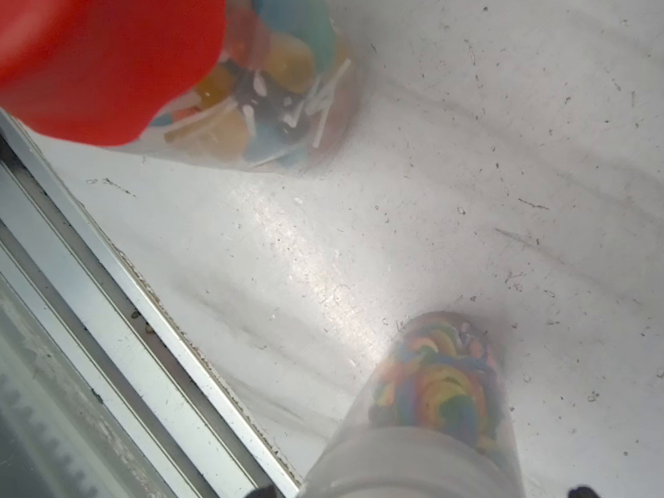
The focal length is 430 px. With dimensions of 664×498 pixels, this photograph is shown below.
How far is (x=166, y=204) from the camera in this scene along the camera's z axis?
0.756 feet

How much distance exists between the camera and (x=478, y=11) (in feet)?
0.566

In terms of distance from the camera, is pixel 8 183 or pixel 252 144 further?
pixel 8 183

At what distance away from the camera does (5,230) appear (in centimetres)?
26.5

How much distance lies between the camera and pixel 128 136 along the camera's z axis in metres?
0.110

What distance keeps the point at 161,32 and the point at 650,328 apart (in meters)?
0.191

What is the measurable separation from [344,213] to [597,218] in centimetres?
11.1

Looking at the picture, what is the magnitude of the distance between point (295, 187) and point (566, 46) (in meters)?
0.130

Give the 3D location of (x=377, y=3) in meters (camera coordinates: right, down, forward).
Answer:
(0.021, -0.098, 0.187)

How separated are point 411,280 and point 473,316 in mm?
32

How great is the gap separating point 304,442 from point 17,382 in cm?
16.2

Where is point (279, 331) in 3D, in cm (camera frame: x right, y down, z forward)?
(-2.4, 3.8, 21.5)

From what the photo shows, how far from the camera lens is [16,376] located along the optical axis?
0.874 ft

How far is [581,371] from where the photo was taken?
0.550ft

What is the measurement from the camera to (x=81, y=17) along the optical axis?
81mm

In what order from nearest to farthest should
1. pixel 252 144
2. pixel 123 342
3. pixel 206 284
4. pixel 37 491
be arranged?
1. pixel 252 144
2. pixel 206 284
3. pixel 123 342
4. pixel 37 491

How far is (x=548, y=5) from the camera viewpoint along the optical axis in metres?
0.163

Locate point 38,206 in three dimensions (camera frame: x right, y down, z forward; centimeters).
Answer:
(-14.6, -1.9, 25.7)

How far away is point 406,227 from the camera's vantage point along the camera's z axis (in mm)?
190

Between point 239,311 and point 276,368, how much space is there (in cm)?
3.1

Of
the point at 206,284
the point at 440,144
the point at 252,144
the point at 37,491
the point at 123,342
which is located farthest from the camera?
the point at 37,491

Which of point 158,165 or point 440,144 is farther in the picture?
point 158,165
